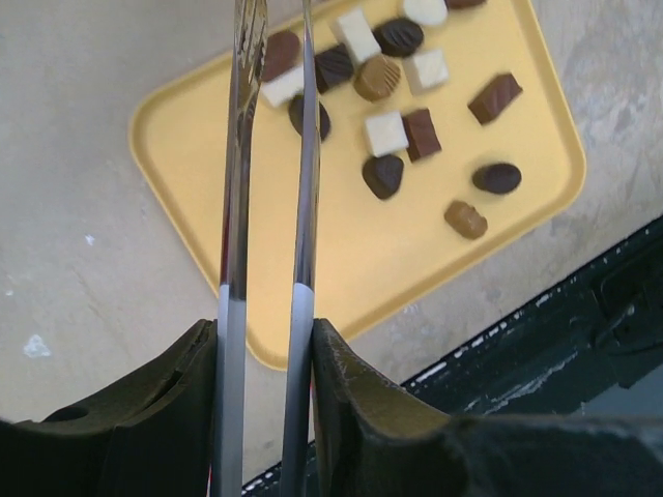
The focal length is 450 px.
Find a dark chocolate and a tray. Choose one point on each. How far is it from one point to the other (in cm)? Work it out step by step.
Dark chocolate: at (384, 168), depth: about 31.7 cm
Tray: at (391, 253), depth: about 34.7 cm
Gap across the image: about 6.1 cm
Depth gap = 34.7 - 31.7 = 3.0 cm
Total distance = sqrt(gap across the image^2 + depth gap^2) = sqrt(6.1^2 + 3.0^2) = 6.8 cm
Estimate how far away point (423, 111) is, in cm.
32.0
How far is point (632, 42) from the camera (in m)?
0.361
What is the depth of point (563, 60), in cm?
35.2
